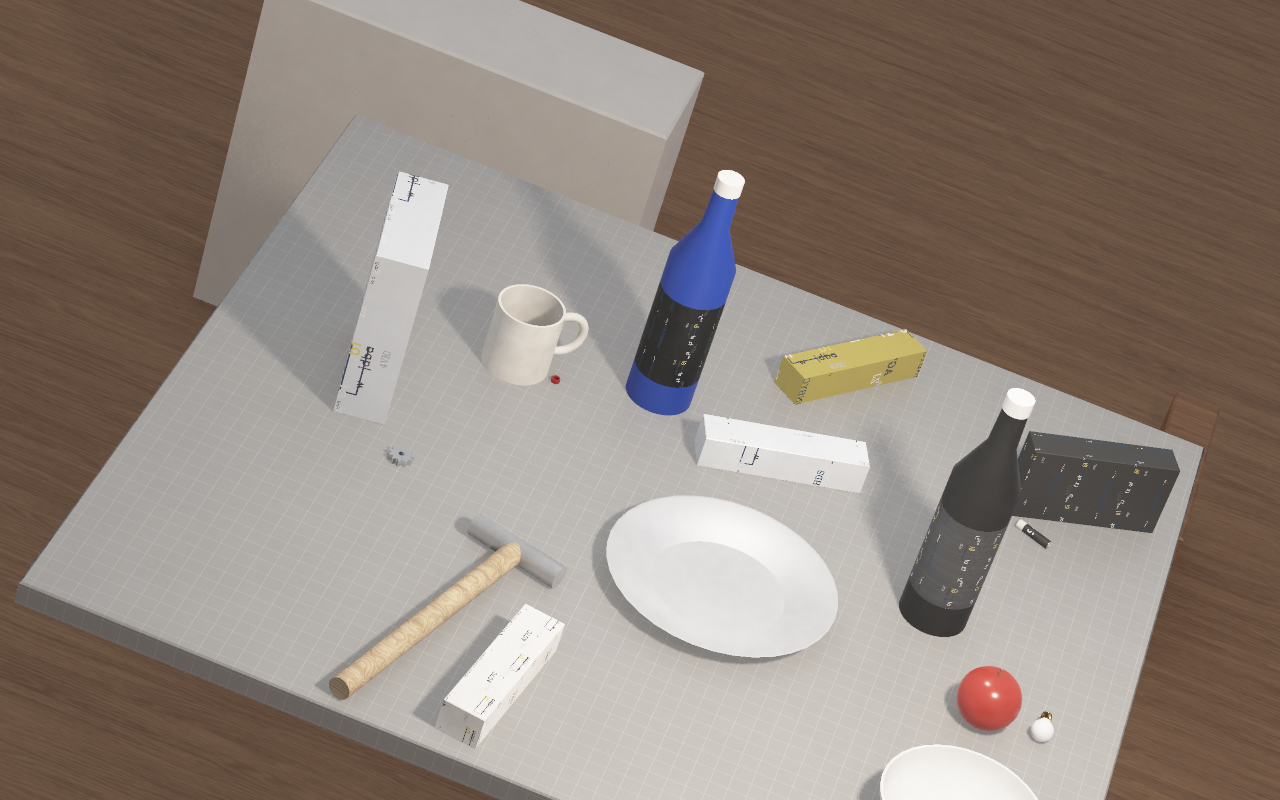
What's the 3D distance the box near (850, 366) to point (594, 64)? 1.15 meters
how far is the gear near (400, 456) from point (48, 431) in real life 1.39 meters
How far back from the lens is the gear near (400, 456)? 4.01 meters
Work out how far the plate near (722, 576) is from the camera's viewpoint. 4.00 meters
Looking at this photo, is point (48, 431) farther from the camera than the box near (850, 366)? yes
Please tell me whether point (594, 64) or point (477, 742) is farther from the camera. point (594, 64)
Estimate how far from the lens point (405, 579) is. 3.87 meters
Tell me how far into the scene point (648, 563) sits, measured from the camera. 3.99 meters
